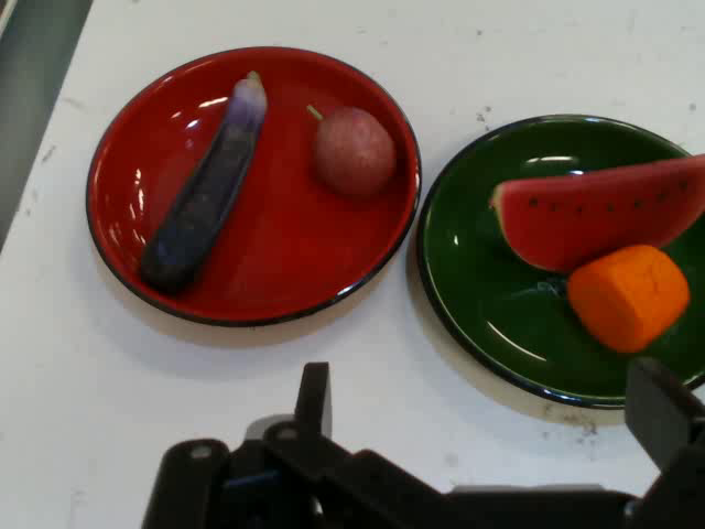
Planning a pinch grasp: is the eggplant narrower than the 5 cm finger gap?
Yes.

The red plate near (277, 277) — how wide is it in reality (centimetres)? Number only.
23.9

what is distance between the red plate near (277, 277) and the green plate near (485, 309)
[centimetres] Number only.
14.9

